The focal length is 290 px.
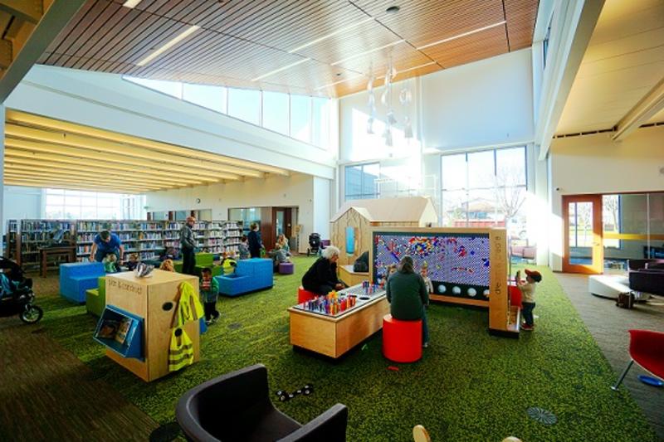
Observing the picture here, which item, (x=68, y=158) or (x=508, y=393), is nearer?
(x=508, y=393)

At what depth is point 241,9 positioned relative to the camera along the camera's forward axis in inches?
191

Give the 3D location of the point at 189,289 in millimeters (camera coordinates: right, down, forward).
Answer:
(-1555, 744, 3215)

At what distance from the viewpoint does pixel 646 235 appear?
825cm

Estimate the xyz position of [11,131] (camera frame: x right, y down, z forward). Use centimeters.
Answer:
(-818, -229, 750)

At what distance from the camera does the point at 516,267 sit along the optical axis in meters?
10.1

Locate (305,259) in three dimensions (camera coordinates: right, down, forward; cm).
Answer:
(-114, 165, 1246)

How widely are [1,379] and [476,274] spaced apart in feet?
20.3

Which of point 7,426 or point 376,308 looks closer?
point 7,426

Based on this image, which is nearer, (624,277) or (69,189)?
(624,277)

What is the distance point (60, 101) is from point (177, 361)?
689cm

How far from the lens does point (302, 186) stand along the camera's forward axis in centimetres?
1477

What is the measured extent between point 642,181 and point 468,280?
7372 mm

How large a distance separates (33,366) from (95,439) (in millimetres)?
1942

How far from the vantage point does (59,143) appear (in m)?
8.65

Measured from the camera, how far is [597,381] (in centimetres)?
294

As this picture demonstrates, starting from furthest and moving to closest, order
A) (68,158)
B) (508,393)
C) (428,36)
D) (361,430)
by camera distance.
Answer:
(68,158) > (428,36) > (508,393) > (361,430)

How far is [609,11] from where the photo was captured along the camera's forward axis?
11.2ft

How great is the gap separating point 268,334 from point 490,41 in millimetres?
10476

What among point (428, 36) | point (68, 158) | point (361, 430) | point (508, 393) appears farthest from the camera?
point (68, 158)

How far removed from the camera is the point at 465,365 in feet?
10.7

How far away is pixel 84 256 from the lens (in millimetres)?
9180

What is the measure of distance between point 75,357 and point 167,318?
1.52 m
